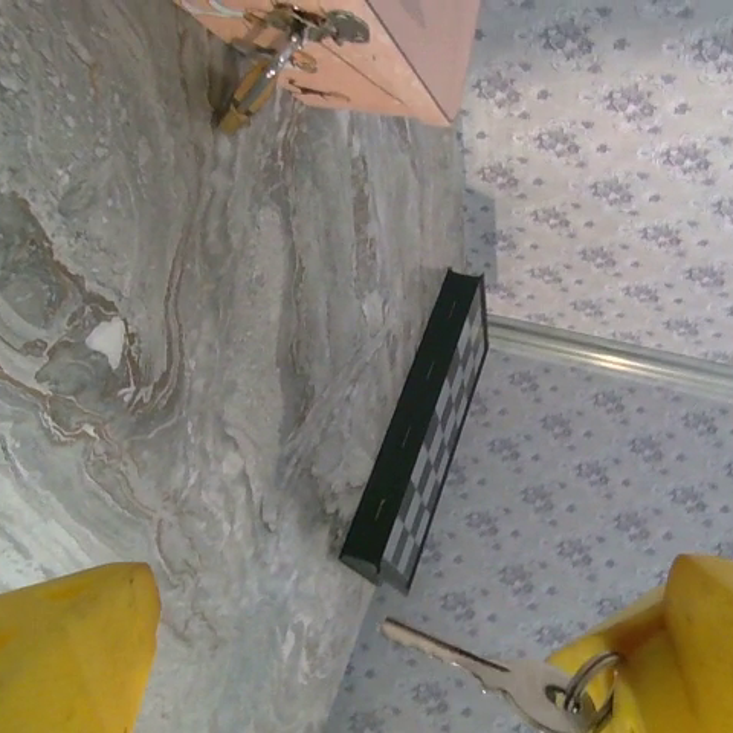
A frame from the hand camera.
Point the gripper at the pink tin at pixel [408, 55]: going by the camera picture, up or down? up
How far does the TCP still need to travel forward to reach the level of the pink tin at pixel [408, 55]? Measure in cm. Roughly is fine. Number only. 20
